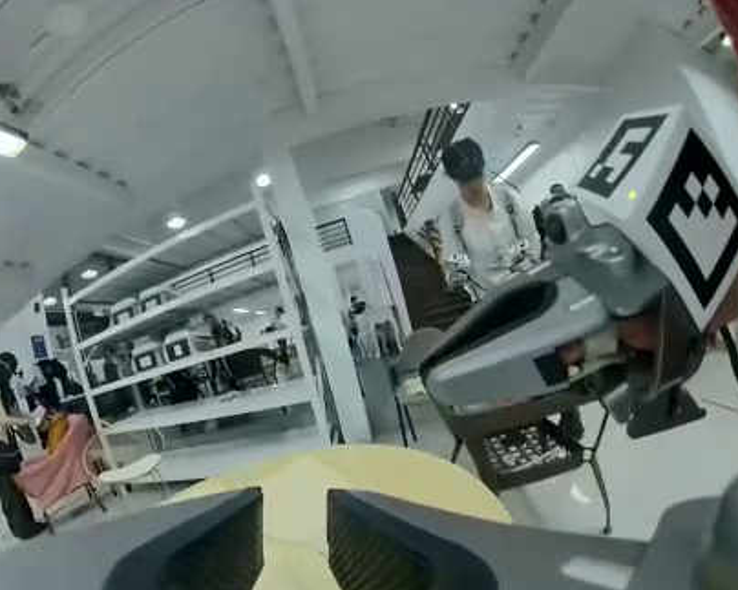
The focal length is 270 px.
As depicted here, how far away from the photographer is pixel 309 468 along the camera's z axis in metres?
0.44

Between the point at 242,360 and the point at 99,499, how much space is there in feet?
6.13

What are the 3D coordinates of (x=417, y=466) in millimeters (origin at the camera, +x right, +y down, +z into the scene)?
(93, 274, 403)

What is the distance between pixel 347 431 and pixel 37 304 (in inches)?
235.25

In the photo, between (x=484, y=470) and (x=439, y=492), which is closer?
(x=439, y=492)

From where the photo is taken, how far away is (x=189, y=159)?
218.9 cm

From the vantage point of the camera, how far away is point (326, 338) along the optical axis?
2060mm

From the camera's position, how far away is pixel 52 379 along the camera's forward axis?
2511 millimetres

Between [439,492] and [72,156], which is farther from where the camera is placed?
[72,156]

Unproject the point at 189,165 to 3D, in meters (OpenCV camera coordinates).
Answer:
(-1.586, -1.319, 2.181)

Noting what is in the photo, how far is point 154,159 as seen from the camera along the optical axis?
1.95 meters

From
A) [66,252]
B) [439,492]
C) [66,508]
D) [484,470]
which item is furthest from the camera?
[66,252]

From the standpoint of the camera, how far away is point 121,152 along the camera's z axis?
1.64 meters

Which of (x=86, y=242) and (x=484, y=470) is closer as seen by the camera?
(x=484, y=470)

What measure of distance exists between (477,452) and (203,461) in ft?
6.85

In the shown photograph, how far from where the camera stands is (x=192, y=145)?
6.806ft

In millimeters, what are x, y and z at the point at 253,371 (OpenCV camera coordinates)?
(-1041, 685, 2264)

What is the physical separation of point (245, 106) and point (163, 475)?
3.19 metres

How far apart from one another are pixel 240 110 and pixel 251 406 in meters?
2.38

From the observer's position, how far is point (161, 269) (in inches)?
74.58

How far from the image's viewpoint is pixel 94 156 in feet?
4.83

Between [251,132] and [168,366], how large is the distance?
215.3 centimetres

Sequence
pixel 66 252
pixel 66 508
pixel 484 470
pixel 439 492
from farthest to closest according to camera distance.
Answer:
pixel 66 252 > pixel 66 508 > pixel 484 470 > pixel 439 492
